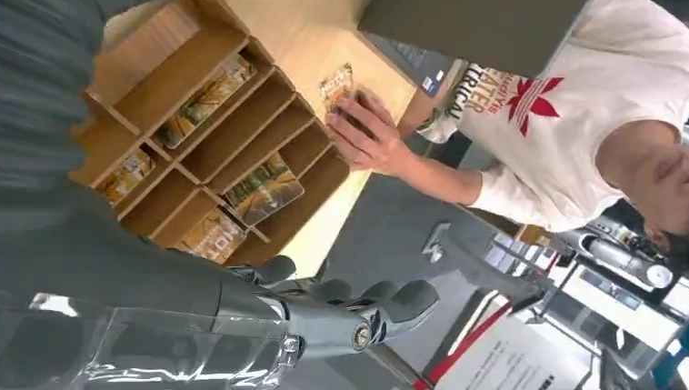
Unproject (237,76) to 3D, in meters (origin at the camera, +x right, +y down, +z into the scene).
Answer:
(-0.075, -0.083, 0.275)

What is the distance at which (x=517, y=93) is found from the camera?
850mm

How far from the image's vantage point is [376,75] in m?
0.533

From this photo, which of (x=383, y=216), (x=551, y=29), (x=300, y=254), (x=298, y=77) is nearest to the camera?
(x=551, y=29)

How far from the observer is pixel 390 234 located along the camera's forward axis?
288.9 centimetres

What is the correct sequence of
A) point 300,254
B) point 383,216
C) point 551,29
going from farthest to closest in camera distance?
point 383,216, point 300,254, point 551,29

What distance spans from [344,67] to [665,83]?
1.923 feet

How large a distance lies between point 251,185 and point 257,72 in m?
0.085

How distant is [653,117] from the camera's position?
0.676 meters

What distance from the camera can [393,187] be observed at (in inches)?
101.44

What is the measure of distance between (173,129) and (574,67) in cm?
77.9

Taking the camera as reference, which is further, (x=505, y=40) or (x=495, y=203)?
(x=495, y=203)

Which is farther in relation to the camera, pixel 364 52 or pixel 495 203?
pixel 495 203

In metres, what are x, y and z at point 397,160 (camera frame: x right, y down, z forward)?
(0.078, -0.050, 0.574)

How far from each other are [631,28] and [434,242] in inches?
119.15

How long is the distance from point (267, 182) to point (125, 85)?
123 mm

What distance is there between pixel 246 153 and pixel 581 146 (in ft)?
2.292

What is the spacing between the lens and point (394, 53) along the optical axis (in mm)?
516

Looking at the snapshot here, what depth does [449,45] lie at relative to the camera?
34.3 cm

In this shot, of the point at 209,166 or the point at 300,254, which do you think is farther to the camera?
the point at 300,254

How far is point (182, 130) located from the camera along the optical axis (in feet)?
0.858

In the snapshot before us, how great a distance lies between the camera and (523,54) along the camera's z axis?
0.932ft

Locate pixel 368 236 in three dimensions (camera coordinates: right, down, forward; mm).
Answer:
(162, 281, 2653)
